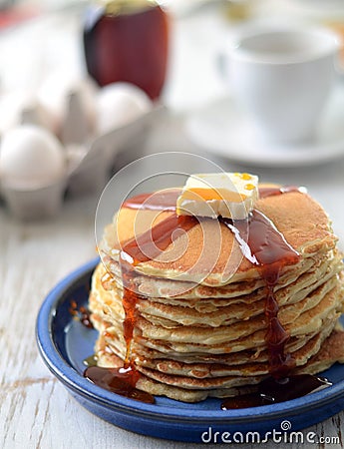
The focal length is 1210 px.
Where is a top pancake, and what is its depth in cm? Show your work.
Pixel: (219, 243)
Endpoints: (104, 253), (329, 229)
Apparent size = sqrt((329 - 104)**2 + (253 - 229)**2) = 226 px
Real size ~ 10.5 cm
Depth = focal length * real size / apparent size = 1210 * 10.5 / 226 = 56.2 cm
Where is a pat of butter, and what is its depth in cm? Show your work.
Pixel: (218, 196)
Endpoints: (176, 201), (257, 191)
Apparent size = sqrt((257 - 176)**2 + (201 - 191)**2) = 82 px
Real size ~ 3.8 cm
Depth = focal length * real size / apparent size = 1210 * 3.8 / 82 = 56.1 cm
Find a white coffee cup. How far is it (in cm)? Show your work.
Pixel: (283, 79)
Endpoints: (283, 142), (284, 28)
Apparent size = sqrt((284 - 283)**2 + (142 - 28)**2) = 114 px
Real size ~ 8.0 cm
Depth = focal length * real size / apparent size = 1210 * 8.0 / 114 = 84.9 cm
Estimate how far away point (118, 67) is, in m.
0.95
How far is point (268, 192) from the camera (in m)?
0.61
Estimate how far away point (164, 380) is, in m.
0.57
